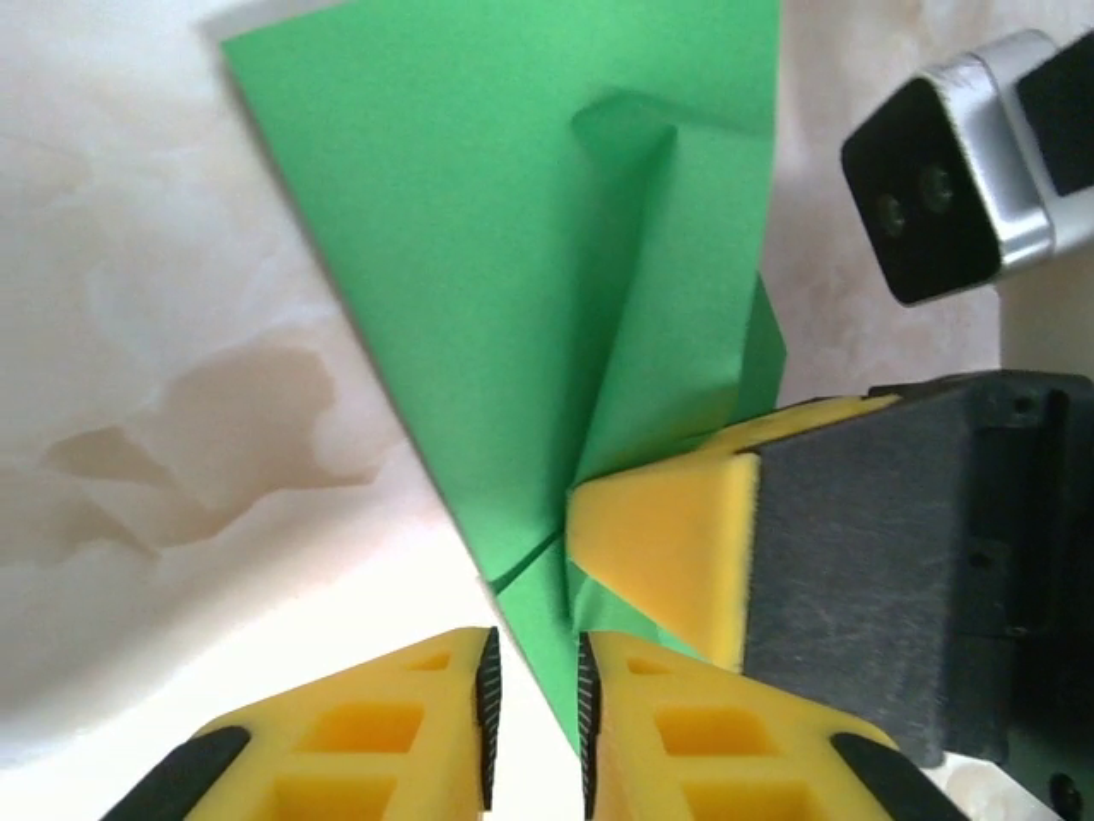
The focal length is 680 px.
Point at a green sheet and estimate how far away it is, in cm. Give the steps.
Pixel: (530, 180)
Opposite edges: (392, 395), (765, 213)
Apparent size = sqrt((765 - 392)^2 + (395 - 213)^2) = 415 px
Actual size ≈ 8.1 cm
Depth = focal length * actual size / apparent size = 680 * 8.1 / 415 = 13.3 cm
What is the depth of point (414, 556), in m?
0.124
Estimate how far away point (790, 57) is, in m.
0.168
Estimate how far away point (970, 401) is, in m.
0.104
